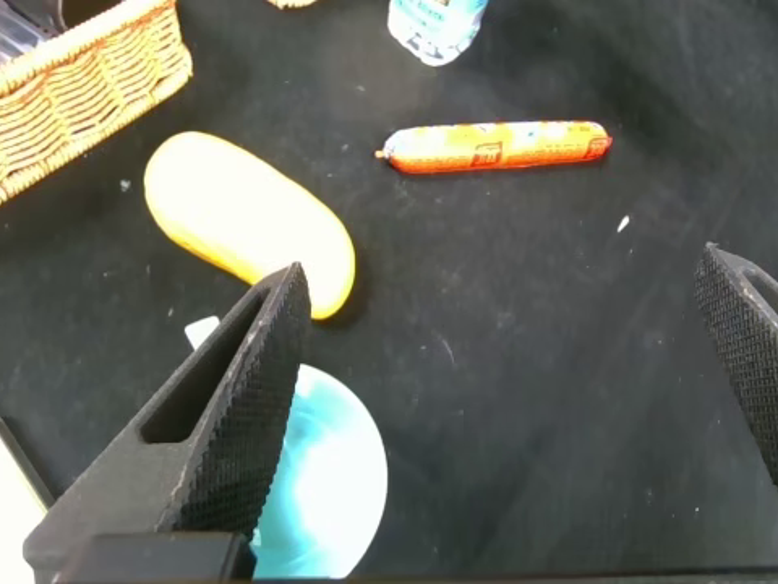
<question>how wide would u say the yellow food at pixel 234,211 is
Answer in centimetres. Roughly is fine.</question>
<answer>6 cm</answer>
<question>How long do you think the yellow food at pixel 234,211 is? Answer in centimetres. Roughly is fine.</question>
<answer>11 cm</answer>
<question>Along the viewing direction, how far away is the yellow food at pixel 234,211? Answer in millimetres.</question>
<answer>253 mm</answer>
